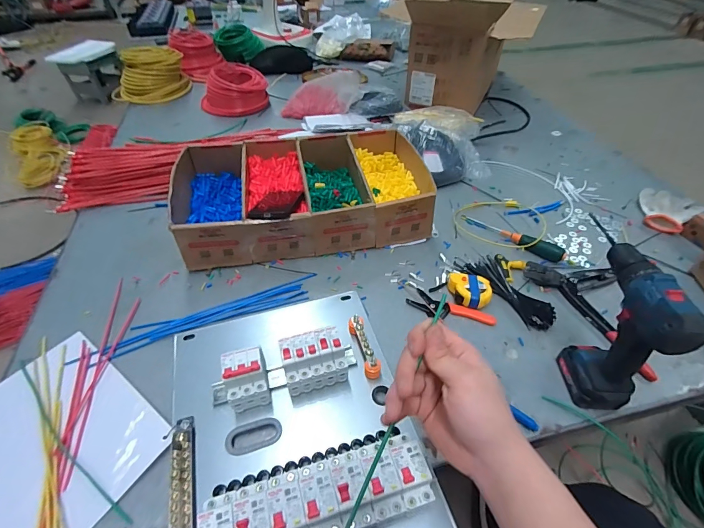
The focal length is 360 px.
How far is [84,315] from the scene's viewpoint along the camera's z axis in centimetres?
65.4

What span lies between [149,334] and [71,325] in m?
0.140

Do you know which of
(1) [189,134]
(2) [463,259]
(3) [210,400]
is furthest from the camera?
(1) [189,134]

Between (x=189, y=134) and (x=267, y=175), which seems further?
(x=189, y=134)

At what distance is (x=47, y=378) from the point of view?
570 millimetres

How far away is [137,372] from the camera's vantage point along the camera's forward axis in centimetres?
57.6

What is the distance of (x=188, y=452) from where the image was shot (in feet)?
1.522

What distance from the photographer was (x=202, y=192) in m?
0.866

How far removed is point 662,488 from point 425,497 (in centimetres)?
87.1

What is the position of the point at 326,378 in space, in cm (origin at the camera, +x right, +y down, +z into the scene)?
(-3.8, 17.1, 53.5)

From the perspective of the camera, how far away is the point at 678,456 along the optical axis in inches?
35.56

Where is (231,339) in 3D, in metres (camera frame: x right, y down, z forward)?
(-0.205, 0.128, 0.612)

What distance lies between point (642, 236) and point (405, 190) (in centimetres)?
56.3

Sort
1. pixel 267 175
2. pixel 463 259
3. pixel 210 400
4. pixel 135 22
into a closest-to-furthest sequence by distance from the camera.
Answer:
pixel 210 400 → pixel 463 259 → pixel 267 175 → pixel 135 22

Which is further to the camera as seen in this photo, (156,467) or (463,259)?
(463,259)

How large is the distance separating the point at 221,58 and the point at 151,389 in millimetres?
1652

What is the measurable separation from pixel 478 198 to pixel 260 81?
928 mm

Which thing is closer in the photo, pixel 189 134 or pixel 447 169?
pixel 447 169

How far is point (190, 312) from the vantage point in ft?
2.189

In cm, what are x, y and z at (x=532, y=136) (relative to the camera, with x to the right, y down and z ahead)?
(58.9, -41.8, 117.7)

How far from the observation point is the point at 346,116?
4.030ft

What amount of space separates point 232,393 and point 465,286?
43.5 cm

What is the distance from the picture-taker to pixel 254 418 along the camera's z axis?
52.3 centimetres
